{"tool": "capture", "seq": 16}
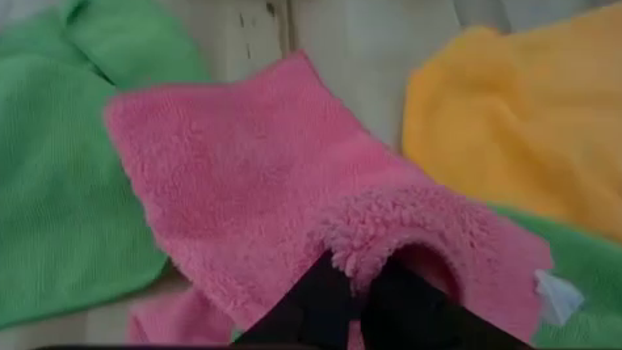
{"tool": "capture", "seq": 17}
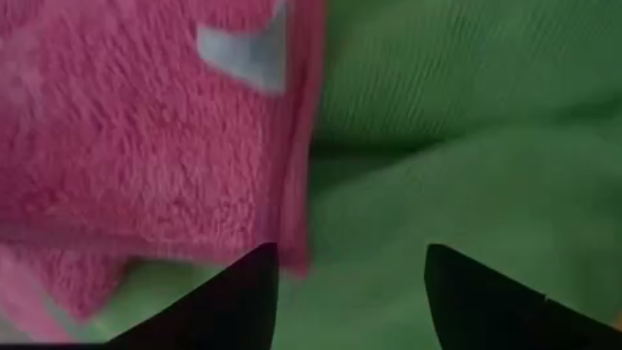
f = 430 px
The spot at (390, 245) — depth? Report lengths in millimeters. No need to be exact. Approximately 128mm.
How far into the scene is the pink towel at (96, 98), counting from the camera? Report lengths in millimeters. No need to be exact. 144mm.
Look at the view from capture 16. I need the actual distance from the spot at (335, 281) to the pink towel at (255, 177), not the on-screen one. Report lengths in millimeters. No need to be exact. Around 162mm.
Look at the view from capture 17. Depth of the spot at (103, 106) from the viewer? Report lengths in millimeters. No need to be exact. It's roughly 143mm from the lens.
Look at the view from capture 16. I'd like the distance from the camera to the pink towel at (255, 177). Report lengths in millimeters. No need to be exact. I'd estimate 238mm.
